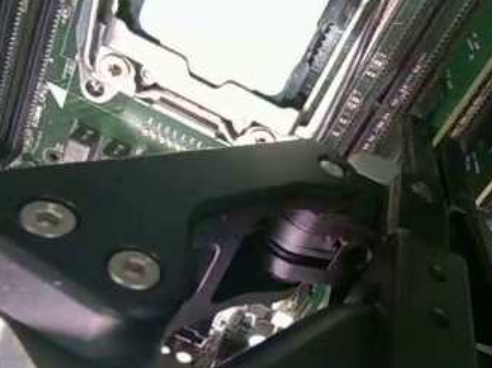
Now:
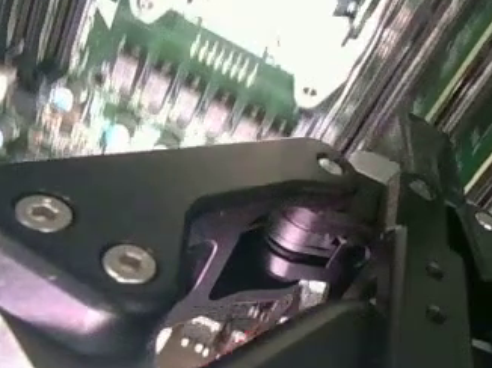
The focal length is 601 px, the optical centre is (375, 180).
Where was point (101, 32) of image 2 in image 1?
[53, 116]
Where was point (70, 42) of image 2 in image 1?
[22, 126]
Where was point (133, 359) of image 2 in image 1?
on the gripper
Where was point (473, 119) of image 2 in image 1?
hidden
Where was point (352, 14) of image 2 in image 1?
[301, 101]
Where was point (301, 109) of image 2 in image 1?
hidden
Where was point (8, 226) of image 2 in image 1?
on the gripper
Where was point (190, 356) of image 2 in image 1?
out of view
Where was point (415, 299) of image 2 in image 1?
on the gripper
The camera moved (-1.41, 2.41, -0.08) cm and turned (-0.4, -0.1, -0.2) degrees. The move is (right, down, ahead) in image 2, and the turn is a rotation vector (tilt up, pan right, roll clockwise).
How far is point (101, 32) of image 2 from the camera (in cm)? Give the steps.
In image 1: (53, 116)
Lens distortion: small
Without the rotation = (53, 116) rotated by (0.4, 0.1, 0.2) degrees = (54, 111)
Shift in y = 111 − 32 = 79 px
Pixels from centre = 111 − 180 = -69 px
Depth = (focal length × move down − pixels from centre × move ahead) ÷ shift = (601 × 2.41 − (-69) × (-0.08)) ÷ 79 = (1448.41 − 5.52) ÷ 79 = 1442.89 ÷ 79 = 18.3 cm
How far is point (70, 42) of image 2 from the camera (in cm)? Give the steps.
In image 1: (22, 126)
Lens distortion: small
Without the rotation = (22, 126) rotated by (0.4, 0.1, 0.2) degrees = (23, 121)
Shift in y = 121 − 42 = 79 px
Pixels from centre = 121 − 180 = -59 px
Depth = (focal length × move down − pixels from centre × move ahead) ÷ shift = (601 × 2.41 − (-59) × (-0.08)) ÷ 79 = (1448.41 − 4.72) ÷ 79 = 1443.69 ÷ 79 = 18.3 cm
